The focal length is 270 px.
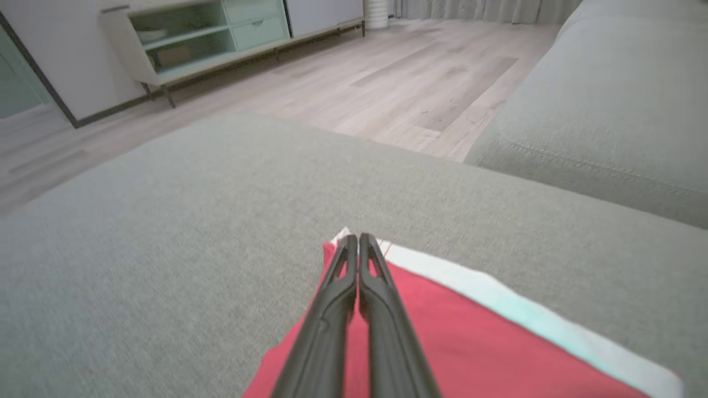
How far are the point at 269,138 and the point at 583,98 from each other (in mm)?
462

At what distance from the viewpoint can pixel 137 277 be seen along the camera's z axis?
0.19m

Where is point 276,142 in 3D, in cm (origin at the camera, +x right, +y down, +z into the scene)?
(-9.8, -9.9, 34.3)

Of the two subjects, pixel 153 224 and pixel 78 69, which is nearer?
pixel 153 224

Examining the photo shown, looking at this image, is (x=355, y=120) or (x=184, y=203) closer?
(x=184, y=203)

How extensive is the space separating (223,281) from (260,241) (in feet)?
0.12

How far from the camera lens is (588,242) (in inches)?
7.22

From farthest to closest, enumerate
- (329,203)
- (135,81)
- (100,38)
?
1. (135,81)
2. (100,38)
3. (329,203)

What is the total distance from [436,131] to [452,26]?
2.23 meters

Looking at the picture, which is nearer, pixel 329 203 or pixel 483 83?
pixel 329 203

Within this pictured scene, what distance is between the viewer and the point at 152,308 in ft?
0.56

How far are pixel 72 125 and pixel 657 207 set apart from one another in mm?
2333

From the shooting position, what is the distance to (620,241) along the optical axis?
183 mm

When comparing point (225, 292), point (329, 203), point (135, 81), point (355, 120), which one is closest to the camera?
point (225, 292)

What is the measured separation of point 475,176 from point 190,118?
1631mm

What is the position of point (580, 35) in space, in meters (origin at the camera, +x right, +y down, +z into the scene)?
(0.615, -0.509, 0.708)

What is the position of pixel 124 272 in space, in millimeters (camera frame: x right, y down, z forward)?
(-171, 38, 198)

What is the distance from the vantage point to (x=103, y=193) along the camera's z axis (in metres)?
0.29

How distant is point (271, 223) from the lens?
218mm

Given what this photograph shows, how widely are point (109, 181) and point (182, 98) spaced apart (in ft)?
5.81

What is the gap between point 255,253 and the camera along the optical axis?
0.20 m

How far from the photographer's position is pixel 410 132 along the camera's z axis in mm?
1101

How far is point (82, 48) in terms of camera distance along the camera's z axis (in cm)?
136.4
